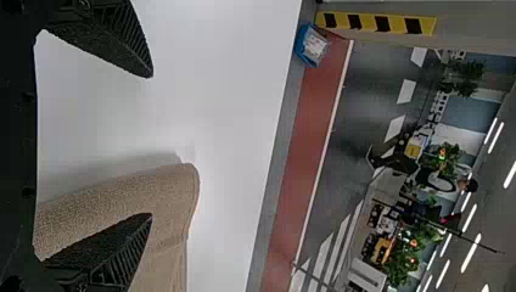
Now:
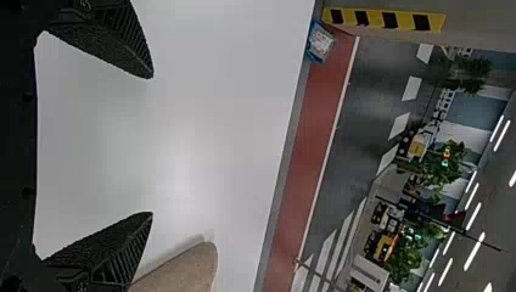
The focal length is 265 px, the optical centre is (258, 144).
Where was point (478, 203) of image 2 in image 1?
[474, 205]
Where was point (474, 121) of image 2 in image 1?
[468, 123]
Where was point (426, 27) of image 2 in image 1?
[417, 30]
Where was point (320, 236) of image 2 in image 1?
[317, 239]
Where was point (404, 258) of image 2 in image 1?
[402, 261]
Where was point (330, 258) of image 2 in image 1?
[327, 261]
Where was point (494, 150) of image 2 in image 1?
[489, 152]
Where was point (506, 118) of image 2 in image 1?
[500, 120]
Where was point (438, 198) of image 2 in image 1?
[434, 201]
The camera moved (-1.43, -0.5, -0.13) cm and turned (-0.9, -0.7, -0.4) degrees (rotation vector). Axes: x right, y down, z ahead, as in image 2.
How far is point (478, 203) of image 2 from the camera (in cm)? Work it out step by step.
Match in image 1: (474, 205)
Lens distortion: small
Without the rotation = (474, 205) rotated by (0.9, 0.7, 0.4) degrees = (478, 203)
Parallax in x = 478 - 478 = 0 px, too small to triangulate
Depth ≈ 768.3 cm
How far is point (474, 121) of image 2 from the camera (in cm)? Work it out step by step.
Match in image 1: (468, 123)
Lens distortion: small
Without the rotation = (468, 123) rotated by (0.9, 0.7, 0.4) degrees = (474, 120)
Parallax in y = 120 - 121 = -1 px, too small to triangulate
Depth ≈ 913.5 cm
